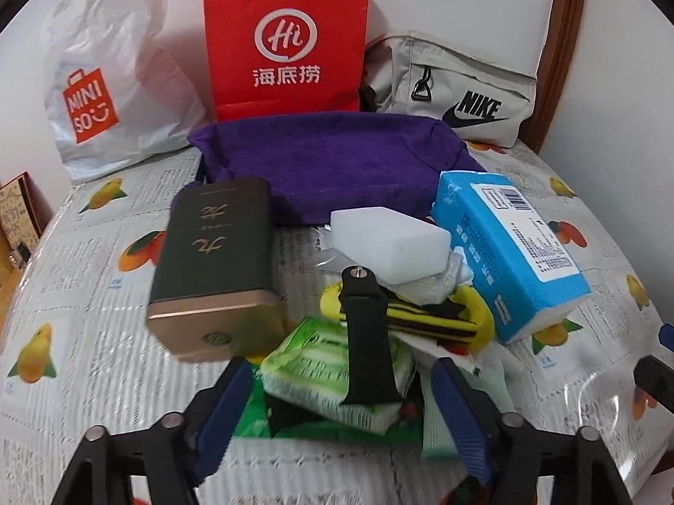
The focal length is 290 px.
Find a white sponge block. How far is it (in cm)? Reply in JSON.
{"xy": [403, 249], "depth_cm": 17.6}
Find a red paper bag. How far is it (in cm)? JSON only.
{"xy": [311, 53], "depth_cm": 31.5}
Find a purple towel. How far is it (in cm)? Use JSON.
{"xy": [321, 163], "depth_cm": 33.5}
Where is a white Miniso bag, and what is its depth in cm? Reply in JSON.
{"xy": [121, 103], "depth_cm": 23.2}
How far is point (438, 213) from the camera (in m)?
0.273
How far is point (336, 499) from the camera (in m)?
0.137
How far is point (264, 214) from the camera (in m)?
0.188
